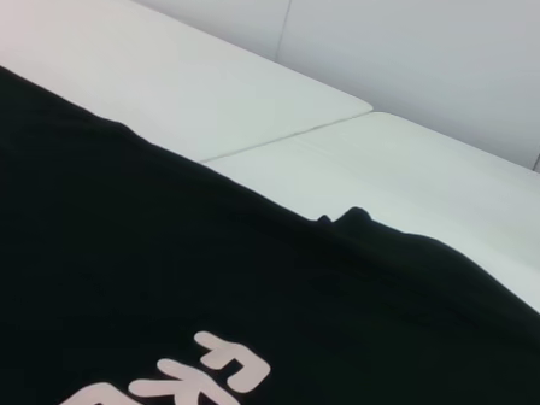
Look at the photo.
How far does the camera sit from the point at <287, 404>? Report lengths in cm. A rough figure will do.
It's roughly 35 cm from the lens.

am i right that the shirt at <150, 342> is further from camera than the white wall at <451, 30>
No

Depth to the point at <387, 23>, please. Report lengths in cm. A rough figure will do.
It's 89 cm away.

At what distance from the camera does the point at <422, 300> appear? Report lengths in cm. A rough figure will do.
About 47 cm.

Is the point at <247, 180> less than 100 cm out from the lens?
Yes

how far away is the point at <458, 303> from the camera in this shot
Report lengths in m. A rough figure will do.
Looks like 0.47 m.

